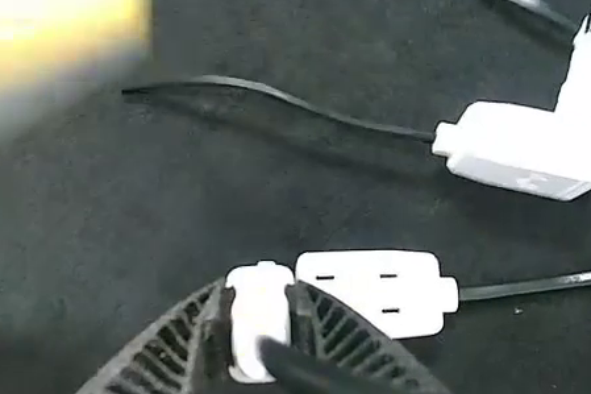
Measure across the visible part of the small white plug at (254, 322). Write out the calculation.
Actual size ≈ 1.2 cm
Endpoints: (231, 322), (288, 322)
Size in the image = 288 − 231 = 57 px
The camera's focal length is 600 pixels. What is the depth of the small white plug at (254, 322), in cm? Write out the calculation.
Depth = focal length × actual size ÷ size in the image = 600 × 1.2 ÷ 57 = 12.6 cm
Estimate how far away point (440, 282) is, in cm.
20.4
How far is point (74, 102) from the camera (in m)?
0.24
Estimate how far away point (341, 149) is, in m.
0.23
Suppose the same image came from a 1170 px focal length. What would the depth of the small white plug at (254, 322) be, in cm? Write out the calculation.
Depth = focal length × actual size ÷ size in the image = 1170 × 1.2 ÷ 57 = 24.6 cm
